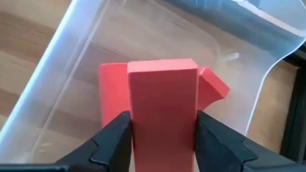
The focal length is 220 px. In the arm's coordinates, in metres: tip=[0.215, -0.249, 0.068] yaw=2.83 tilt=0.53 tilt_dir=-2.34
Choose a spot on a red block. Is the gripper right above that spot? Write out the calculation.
Red block: at (162, 92)
Going straight down, the gripper lands at: (163, 119)
Error right in the picture: about -0.007 m
Error up in the picture: about 0.012 m
Picture right, in the arm's axes = (cos(yaw), sin(yaw)) = (cos(2.83), sin(2.83)) = (-0.952, 0.307)
Picture up, in the arm's axes = (-sin(yaw), cos(yaw)) = (-0.307, -0.952)
Move = error right * picture right + error up * picture up = -0.007 * (-0.952, 0.307) + 0.012 * (-0.307, -0.952) = (0.003, -0.014) m
Target = tip + move = (0.215, -0.249) + (0.003, -0.014) = (0.218, -0.263) m
Distance to move = sqrt(0.003^2 + (-0.014)^2) = 0.014 m
Lined up (within 0.02 m)? 0.014 < 0.02, so yes
